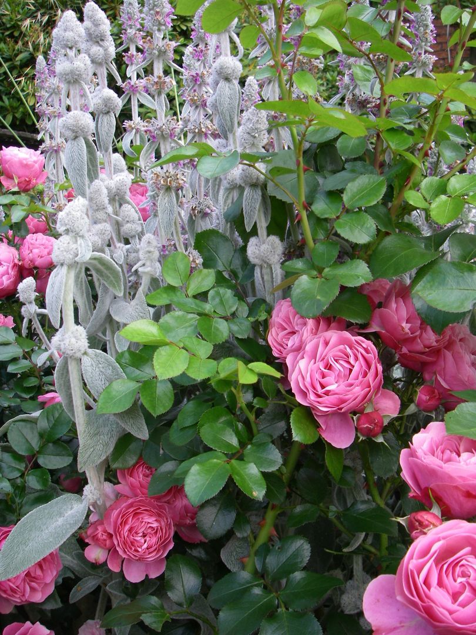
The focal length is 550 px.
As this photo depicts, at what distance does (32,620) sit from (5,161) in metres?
0.87

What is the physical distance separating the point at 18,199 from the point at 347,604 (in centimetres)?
87

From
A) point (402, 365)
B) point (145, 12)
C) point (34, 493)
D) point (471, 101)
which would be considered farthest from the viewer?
point (145, 12)

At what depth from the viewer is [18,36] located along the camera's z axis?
14.9 ft

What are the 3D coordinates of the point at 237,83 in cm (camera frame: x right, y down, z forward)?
(0, -30, 71)

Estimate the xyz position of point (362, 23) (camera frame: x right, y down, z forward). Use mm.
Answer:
(134, -317, 596)

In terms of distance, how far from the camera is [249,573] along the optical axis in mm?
553

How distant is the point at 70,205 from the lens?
58 cm

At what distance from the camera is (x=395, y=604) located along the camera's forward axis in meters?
0.40

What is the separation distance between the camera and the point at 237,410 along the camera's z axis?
603 millimetres

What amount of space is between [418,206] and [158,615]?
0.48 m

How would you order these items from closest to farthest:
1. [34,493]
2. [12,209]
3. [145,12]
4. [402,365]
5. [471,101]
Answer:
1. [471,101]
2. [402,365]
3. [34,493]
4. [145,12]
5. [12,209]

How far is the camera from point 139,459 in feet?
2.23

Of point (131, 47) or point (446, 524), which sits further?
point (131, 47)

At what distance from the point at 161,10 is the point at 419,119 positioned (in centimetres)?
45

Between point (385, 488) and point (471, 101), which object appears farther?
point (385, 488)

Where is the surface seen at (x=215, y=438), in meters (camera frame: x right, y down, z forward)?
(-0.02, 0.11, 0.53)

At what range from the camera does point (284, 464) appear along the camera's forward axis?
661mm

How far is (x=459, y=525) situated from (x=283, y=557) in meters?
0.22

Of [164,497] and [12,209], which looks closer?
[164,497]

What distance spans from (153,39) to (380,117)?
1.68 ft

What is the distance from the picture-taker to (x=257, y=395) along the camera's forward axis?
26.1 inches

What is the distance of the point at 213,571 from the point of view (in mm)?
699
